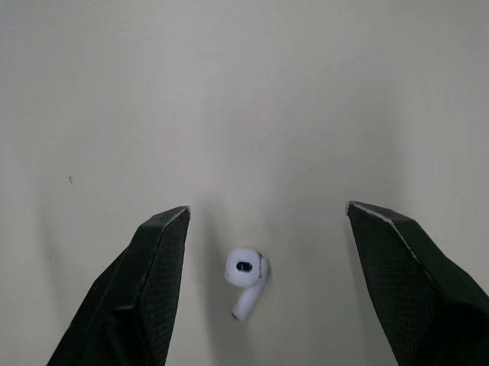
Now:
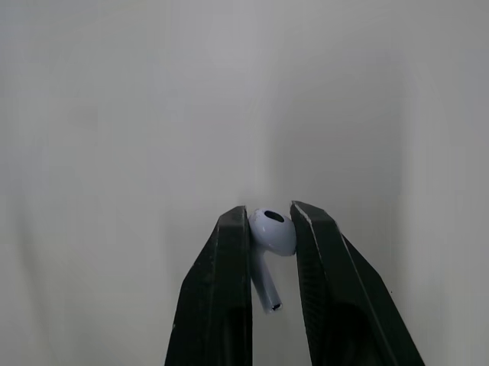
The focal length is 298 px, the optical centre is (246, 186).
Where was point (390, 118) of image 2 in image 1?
[336, 156]
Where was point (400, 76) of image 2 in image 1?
[340, 119]
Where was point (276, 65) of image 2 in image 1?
[230, 120]
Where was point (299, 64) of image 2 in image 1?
[249, 117]
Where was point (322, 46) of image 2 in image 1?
[268, 100]
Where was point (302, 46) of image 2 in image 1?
[251, 101]
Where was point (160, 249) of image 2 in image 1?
hidden
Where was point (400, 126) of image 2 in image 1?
[346, 162]
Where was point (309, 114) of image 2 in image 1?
[263, 160]
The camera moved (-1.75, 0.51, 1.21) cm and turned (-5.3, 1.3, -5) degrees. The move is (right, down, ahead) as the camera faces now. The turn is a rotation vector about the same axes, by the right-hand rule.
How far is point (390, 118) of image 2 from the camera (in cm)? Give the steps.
Same point in image 1: (336, 156)
Lens distortion: small
Without the rotation = (336, 156) rotated by (5.3, -1.3, 5) degrees = (333, 136)
Parallax in x = 333 − 390 = -57 px
Pixels from centre = 333 − 246 = 87 px
Depth = (focal length × move right − pixels from centre × move ahead) / parallax = (298 × (-1.75) − 87 × 1.21) / (-57) = (-521.5 − 105.27) / (-57) = -626.77 / (-57) = 11.0 cm
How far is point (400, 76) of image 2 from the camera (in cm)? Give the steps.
Same point in image 1: (340, 119)
Lens distortion: small
Without the rotation = (340, 119) rotated by (5.3, -1.3, 5) degrees = (342, 98)
Parallax in x = 342 − 400 = -58 px
Pixels from centre = 342 − 246 = 96 px
Depth = (focal length × move right − pixels from centre × move ahead) / parallax = (298 × (-1.75) − 96 × 1.21) / (-58) = (-521.5 − 116.16) / (-58) = -637.66 / (-58) = 11.0 cm
